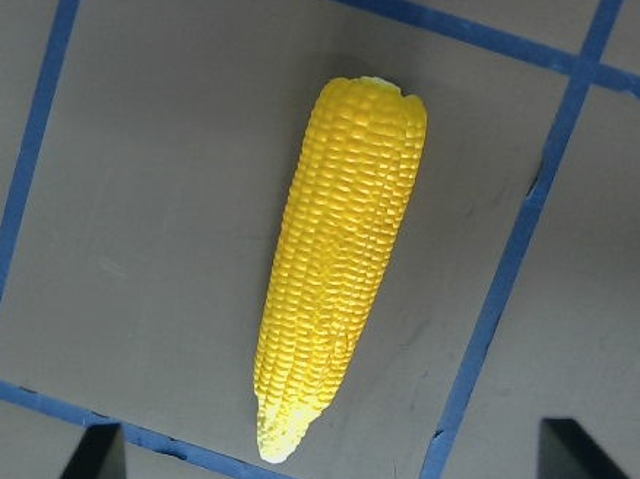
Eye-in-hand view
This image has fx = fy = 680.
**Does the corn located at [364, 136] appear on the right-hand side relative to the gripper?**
yes

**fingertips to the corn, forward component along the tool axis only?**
12.1 cm

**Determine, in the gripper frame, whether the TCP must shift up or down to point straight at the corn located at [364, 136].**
up

